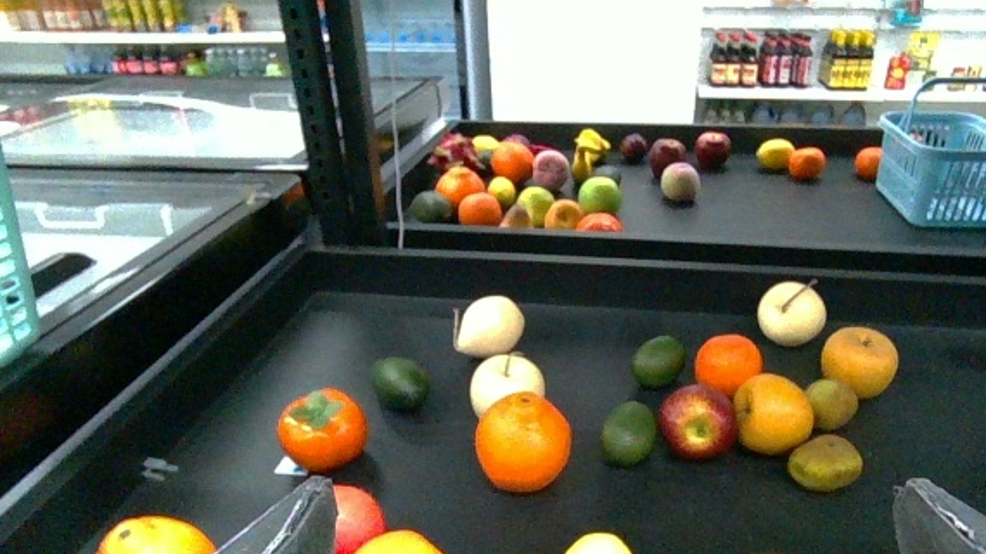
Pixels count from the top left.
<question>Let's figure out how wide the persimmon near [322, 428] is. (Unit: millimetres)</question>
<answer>87 millimetres.</answer>
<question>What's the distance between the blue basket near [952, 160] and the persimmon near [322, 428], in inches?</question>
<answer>55.5 inches.</answer>
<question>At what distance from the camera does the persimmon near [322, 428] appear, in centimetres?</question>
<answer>71.0 centimetres.</answer>
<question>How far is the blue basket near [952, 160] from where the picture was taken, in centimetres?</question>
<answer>146.0 centimetres.</answer>
